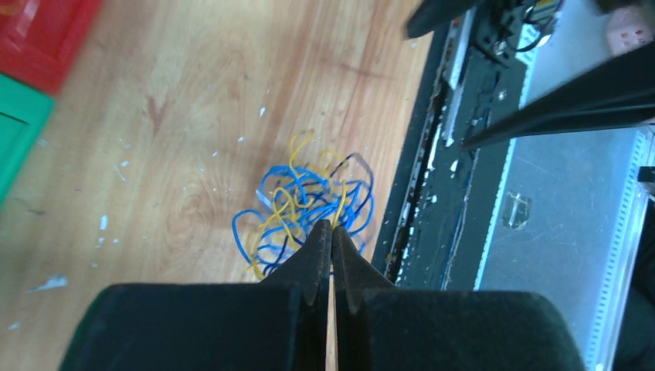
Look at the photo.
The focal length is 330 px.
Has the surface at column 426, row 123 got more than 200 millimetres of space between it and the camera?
yes

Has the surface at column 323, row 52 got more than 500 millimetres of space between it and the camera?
no

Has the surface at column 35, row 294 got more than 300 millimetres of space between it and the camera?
no

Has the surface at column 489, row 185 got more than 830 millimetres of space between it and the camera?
no

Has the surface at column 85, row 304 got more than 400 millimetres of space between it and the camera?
no

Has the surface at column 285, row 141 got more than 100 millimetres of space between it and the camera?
yes

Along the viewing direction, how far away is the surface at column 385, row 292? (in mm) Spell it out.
thirty-four millimetres

